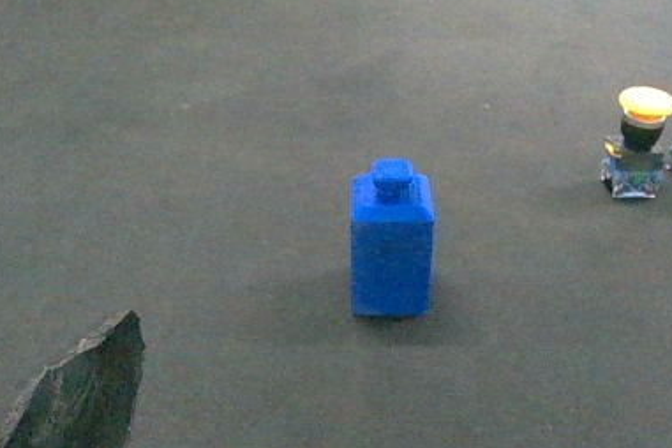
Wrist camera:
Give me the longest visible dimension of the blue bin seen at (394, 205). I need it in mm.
About 94 mm
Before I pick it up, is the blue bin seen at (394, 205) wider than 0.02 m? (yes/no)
Yes
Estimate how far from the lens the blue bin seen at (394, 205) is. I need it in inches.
About 15.4 in
